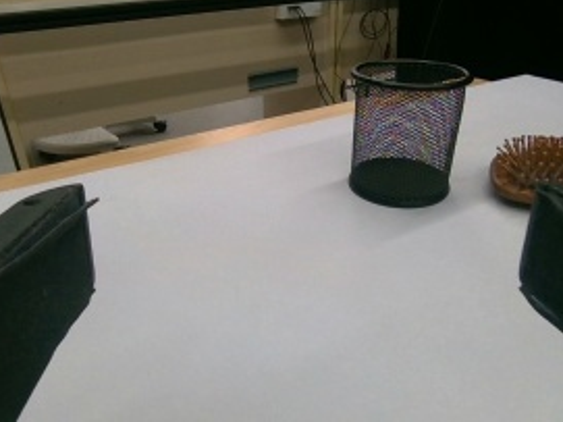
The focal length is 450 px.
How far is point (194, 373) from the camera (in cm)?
22.0
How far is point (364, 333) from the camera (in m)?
0.239
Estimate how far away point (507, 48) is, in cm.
152.1
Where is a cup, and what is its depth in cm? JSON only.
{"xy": [410, 92], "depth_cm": 31.4}
